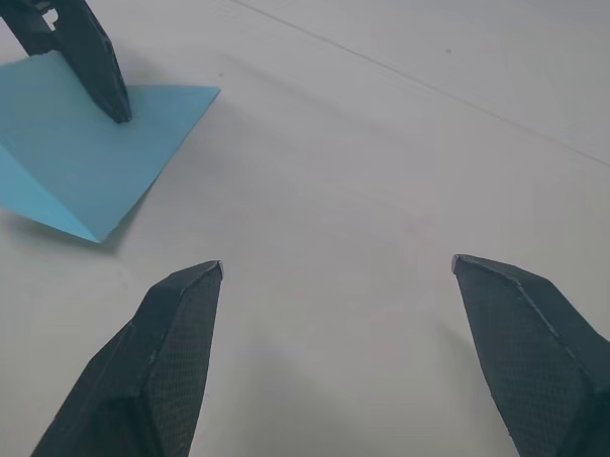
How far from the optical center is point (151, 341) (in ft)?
0.21

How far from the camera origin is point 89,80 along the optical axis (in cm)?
19.3

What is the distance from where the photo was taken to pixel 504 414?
76 millimetres

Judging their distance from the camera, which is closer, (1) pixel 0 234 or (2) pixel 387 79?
(1) pixel 0 234

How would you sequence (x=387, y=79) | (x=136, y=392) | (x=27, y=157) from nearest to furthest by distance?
(x=136, y=392) → (x=27, y=157) → (x=387, y=79)

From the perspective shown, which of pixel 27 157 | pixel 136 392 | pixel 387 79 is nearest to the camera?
pixel 136 392

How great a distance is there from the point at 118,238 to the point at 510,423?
17.1 cm

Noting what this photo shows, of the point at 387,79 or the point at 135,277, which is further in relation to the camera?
the point at 387,79

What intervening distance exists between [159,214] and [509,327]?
0.17m

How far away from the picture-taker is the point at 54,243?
0.18 m

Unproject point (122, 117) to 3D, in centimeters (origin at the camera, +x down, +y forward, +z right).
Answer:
(-5.7, 20.2, -9.4)

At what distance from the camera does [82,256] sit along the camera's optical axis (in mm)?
177

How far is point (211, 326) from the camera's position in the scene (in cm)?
9.5

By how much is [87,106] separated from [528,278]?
207 millimetres

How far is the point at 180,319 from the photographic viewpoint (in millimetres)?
71

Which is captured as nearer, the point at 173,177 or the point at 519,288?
the point at 519,288

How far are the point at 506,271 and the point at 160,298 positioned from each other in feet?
0.23

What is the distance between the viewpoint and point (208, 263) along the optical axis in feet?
0.33

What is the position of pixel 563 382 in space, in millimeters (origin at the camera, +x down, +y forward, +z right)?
(24, 61, 41)

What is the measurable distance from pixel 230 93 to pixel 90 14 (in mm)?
94

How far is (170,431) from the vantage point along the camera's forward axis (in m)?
0.07

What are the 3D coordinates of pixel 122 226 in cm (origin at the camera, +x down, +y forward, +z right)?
(-0.1, 19.0, -8.8)

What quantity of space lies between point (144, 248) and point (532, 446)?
0.530 ft
